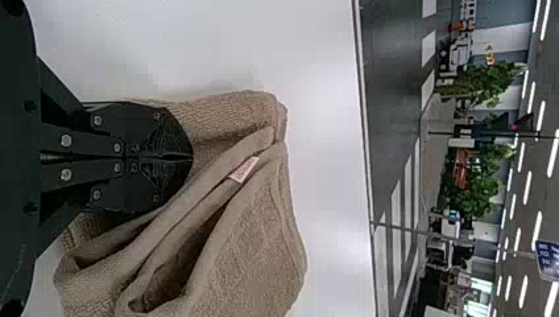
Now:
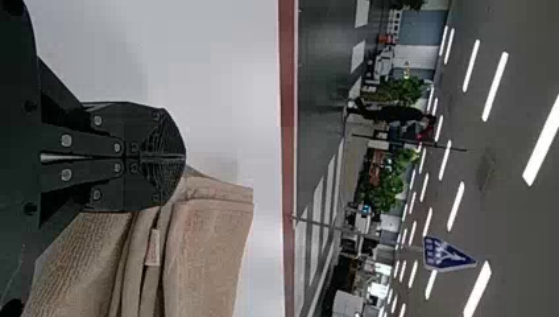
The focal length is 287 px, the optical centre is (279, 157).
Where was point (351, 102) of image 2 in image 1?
[425, 98]
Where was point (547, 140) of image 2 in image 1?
out of view
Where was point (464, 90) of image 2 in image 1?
out of view
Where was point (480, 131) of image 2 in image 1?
out of view
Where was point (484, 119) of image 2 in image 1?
out of view
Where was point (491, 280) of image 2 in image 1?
out of view
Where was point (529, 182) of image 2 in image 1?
out of view
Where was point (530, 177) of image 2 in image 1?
out of view
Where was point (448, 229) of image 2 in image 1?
out of view
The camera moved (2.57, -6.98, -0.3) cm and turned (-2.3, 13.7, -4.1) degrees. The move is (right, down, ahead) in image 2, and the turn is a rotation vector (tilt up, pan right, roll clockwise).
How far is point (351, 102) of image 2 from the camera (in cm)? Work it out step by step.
Same point in image 1: (425, 98)
Lens distortion: small
With the camera's turn undone = (425, 98) rotated by (2.3, -13.7, 4.1) degrees = (351, 99)
Shift in y = 99 - 102 = -3 px, too small to triangulate
Depth by eye ~ 689.4 cm
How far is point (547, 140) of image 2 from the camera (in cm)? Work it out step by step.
Same point in image 1: out of view, so can't triangulate
Depth by eye ~ 318.9 cm
